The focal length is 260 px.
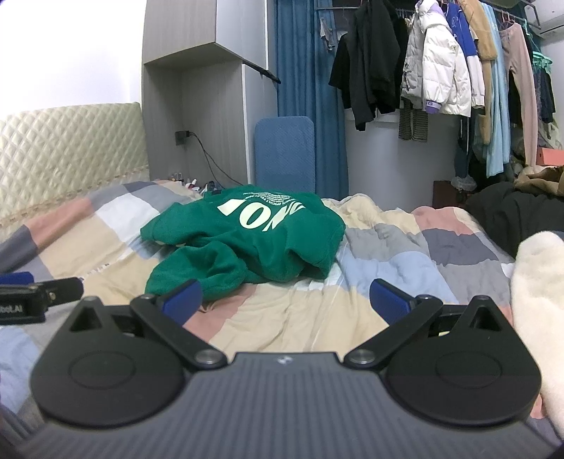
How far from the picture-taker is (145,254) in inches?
24.24

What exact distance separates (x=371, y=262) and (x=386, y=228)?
15.1 cm

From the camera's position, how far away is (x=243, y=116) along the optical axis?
1599mm

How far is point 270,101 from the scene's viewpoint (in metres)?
2.073

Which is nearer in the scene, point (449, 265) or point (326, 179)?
point (449, 265)

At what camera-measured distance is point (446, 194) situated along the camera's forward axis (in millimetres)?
2016

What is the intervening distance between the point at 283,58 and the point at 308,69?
0.268 m

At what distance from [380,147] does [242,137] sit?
135.3cm

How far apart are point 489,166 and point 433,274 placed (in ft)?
4.548

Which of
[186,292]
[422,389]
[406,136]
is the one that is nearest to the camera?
[422,389]

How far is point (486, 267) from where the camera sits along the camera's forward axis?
44.5cm

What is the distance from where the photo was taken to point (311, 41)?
2001 millimetres

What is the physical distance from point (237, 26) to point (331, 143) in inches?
53.49

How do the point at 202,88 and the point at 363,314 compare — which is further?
the point at 202,88

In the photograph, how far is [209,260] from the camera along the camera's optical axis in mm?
490

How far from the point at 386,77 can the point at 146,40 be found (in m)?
1.455

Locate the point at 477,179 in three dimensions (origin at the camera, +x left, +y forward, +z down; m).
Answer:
(-1.607, 1.761, -0.370)

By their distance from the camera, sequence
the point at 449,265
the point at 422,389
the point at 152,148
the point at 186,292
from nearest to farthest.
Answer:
the point at 422,389
the point at 186,292
the point at 449,265
the point at 152,148

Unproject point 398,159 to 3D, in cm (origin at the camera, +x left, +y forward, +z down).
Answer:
(-106.3, 228.0, -60.5)

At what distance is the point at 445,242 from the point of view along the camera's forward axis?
0.555m

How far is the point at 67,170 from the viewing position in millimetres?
813

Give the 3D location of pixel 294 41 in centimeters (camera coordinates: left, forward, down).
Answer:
(-7.3, 204.8, -171.3)

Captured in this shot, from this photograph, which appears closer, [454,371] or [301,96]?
[454,371]
